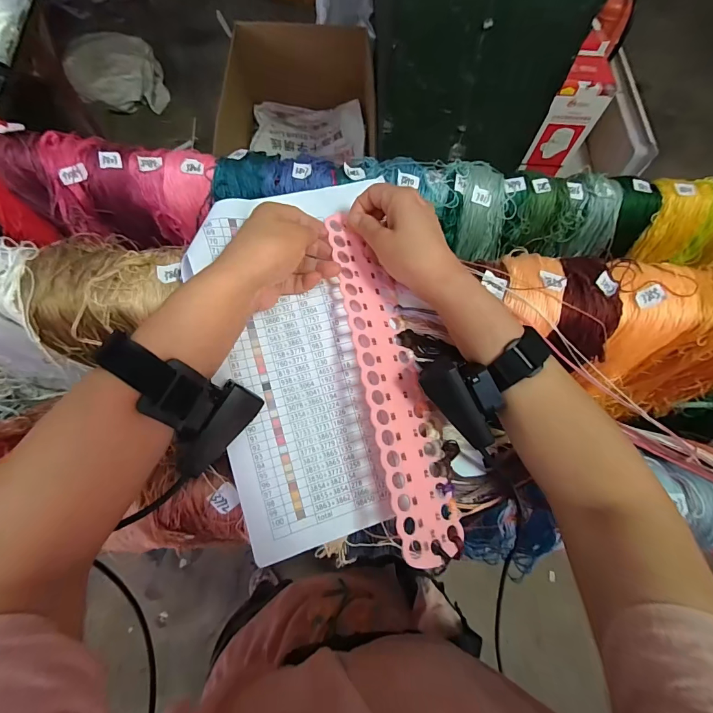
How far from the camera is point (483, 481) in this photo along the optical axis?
1.094 ft

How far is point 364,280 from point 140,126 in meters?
1.972

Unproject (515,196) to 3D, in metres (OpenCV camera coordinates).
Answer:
(0.206, -0.208, 0.487)

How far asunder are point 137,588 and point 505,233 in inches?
54.00

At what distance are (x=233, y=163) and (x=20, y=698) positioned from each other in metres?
0.474

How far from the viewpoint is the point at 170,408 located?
222 mm

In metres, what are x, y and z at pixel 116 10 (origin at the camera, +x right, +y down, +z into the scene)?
(-1.191, -1.715, 1.861)

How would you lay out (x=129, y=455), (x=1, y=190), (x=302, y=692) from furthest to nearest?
(x=1, y=190) > (x=302, y=692) > (x=129, y=455)

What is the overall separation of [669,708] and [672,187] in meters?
0.568

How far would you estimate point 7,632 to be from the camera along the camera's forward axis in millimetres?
162

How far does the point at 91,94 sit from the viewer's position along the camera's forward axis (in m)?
1.550

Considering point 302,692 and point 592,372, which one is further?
point 592,372

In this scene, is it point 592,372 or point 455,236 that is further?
point 455,236

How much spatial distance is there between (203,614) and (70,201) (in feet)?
3.965

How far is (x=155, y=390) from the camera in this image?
216 mm

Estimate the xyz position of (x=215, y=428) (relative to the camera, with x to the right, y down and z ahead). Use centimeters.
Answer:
(-9.9, 5.0, 26.4)

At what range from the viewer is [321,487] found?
1.030ft

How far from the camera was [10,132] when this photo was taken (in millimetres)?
413

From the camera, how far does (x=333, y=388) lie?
1.084 feet

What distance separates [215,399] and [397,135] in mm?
883

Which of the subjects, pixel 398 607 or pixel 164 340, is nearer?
pixel 164 340

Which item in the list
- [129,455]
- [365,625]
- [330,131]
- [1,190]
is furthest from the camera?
[330,131]

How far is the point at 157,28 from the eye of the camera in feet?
5.900
